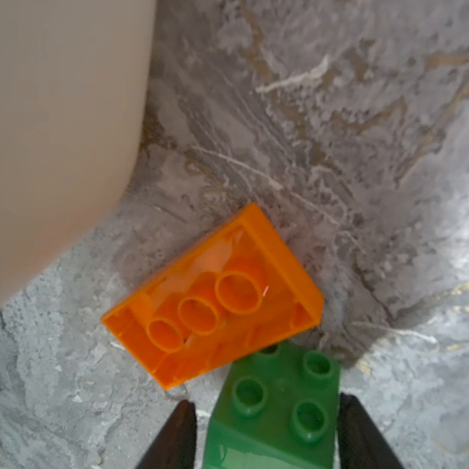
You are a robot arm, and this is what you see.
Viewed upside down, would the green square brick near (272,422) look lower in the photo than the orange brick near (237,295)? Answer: no
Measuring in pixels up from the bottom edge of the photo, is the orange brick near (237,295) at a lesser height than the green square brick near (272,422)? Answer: no
